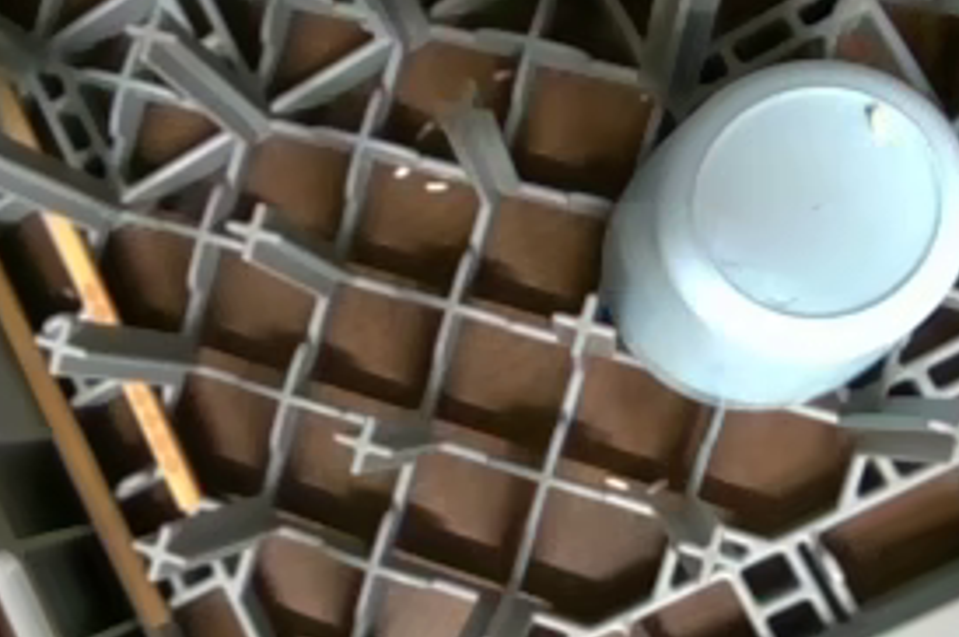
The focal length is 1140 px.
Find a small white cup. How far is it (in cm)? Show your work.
Pixel: (796, 215)
Edge pixels: (682, 126), (897, 341)
Size in the image = √((897 − 682)² + (341 − 126)²) = 304 px
Physical size ≈ 5.7 cm
Depth = focal length × physical size ÷ size in the image = 1140 × 5.7 ÷ 304 = 21.4 cm
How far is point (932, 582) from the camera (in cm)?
28.7
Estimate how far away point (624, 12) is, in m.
0.31
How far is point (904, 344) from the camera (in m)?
0.29
